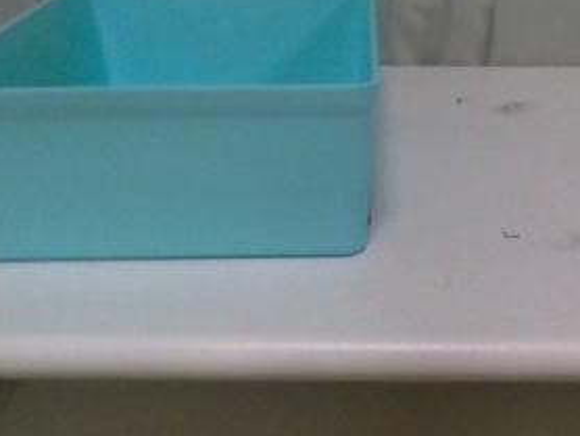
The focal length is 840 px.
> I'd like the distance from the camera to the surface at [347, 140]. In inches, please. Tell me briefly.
The range from the camera to the surface at [347, 140] is 17.1 inches.
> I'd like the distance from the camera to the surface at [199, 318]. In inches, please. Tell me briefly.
The range from the camera to the surface at [199, 318] is 17.2 inches.
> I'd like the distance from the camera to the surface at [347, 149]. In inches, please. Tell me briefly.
The range from the camera to the surface at [347, 149] is 17.2 inches.
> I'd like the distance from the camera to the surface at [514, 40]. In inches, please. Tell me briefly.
The range from the camera to the surface at [514, 40] is 28.4 inches.
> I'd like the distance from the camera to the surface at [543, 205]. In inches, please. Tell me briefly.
The range from the camera to the surface at [543, 205] is 20.8 inches.
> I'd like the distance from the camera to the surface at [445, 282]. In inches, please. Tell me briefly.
The range from the camera to the surface at [445, 282] is 17.8 inches.
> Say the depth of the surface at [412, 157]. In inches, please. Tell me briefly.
The camera sees the surface at [412, 157] at a depth of 23.8 inches.
